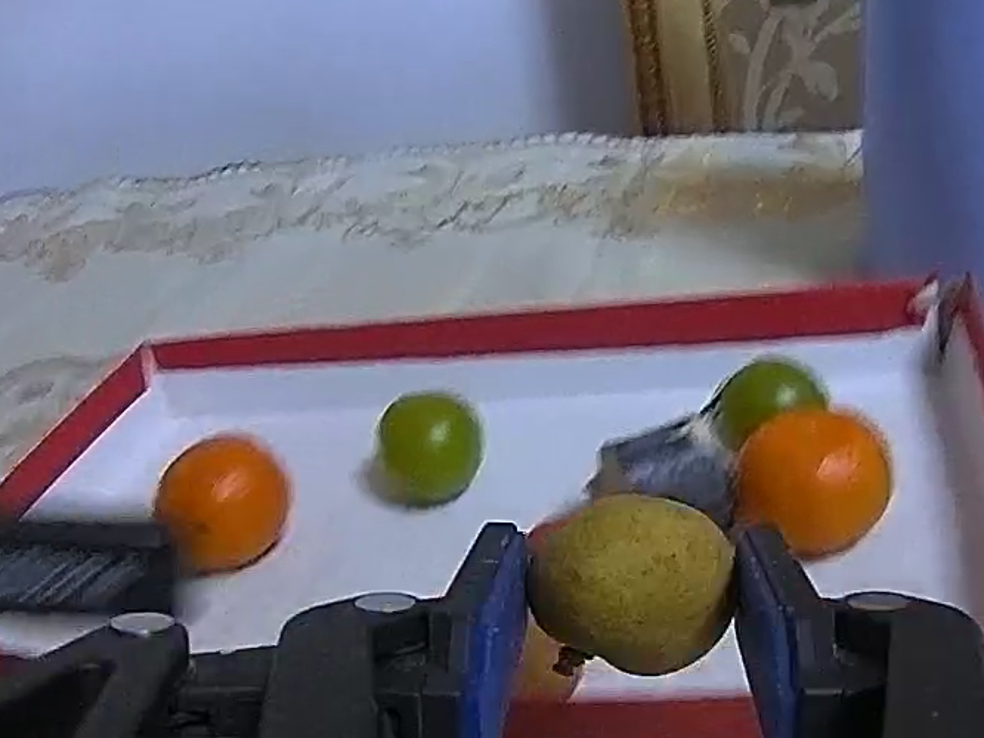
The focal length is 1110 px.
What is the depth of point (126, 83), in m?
1.029
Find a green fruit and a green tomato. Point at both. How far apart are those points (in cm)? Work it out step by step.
Green fruit: at (628, 585), depth ≈ 12.8 cm
Green tomato: at (769, 385), depth ≈ 33.2 cm
Difference across the image ≈ 4.3 cm
Depth difference = 33.2 - 12.8 = 20.4 cm
Total distance = sqrt(difference across the image^2 + depth difference^2) = sqrt(4.3^2 + 20.4^2) = 20.8 cm
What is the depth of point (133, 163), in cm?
105.9
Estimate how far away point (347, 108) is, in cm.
104.5
